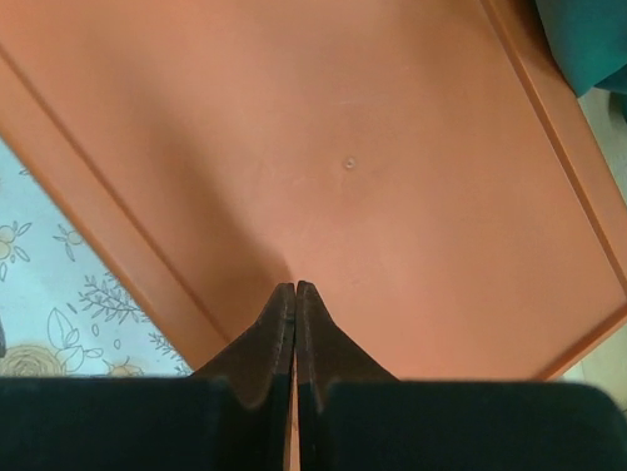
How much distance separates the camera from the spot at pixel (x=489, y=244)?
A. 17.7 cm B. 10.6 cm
A
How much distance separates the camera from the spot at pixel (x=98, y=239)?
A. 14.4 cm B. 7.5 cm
A
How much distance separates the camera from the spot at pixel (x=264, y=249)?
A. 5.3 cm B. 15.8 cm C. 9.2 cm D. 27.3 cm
B
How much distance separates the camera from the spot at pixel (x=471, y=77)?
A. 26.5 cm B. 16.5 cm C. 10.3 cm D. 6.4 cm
B
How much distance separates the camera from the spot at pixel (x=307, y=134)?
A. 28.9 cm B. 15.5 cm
B
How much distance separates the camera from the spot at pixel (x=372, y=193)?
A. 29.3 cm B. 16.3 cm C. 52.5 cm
B
